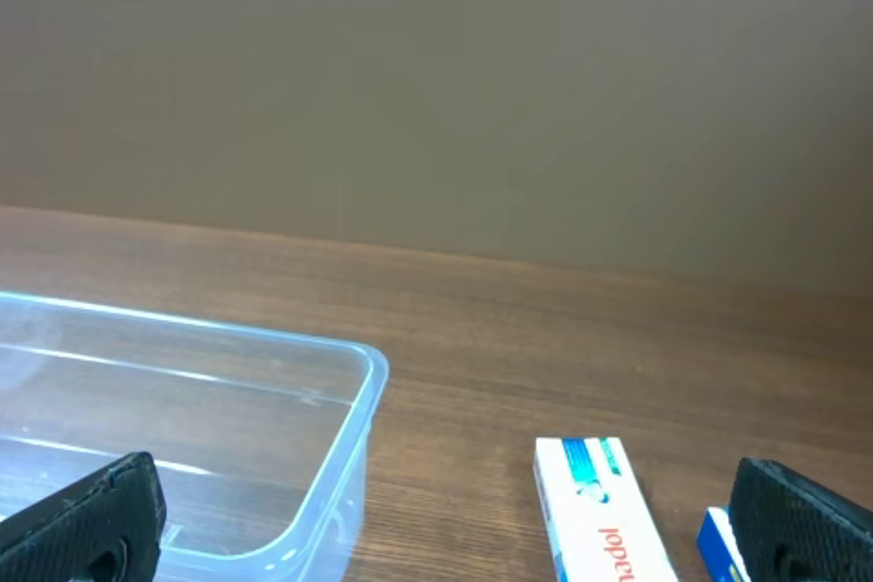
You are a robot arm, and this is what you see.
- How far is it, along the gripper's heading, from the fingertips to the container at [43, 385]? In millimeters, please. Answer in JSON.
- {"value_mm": 198}
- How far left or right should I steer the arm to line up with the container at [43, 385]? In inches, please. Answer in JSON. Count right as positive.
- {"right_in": -9.3}
